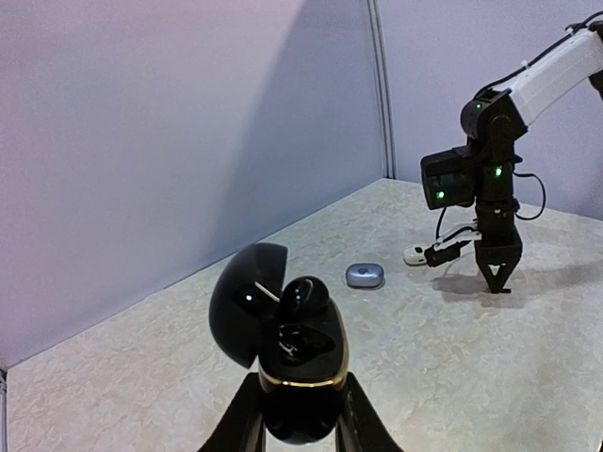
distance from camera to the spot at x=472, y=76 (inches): 28.0
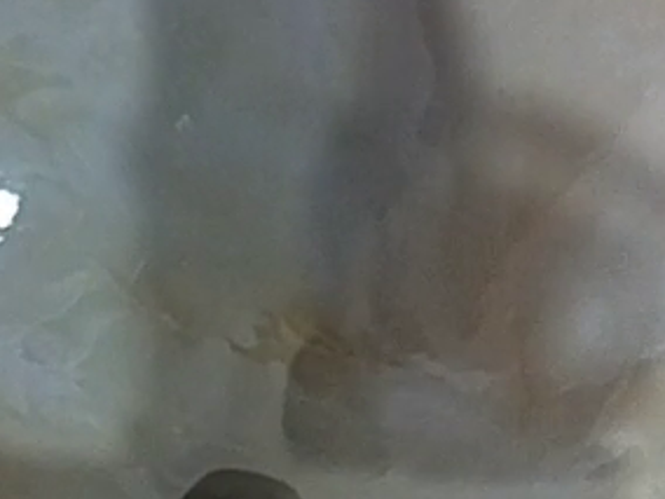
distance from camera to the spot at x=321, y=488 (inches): 4.8
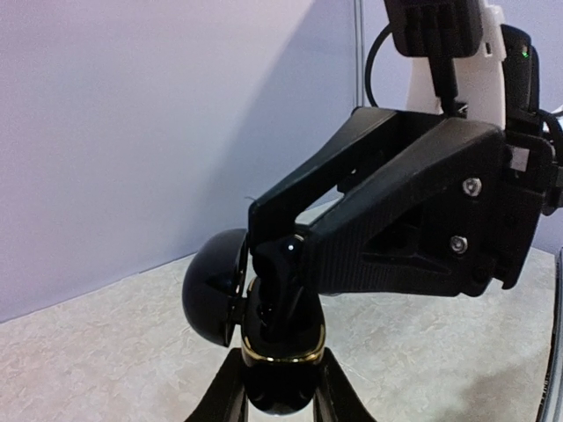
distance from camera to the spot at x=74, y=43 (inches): 15.6
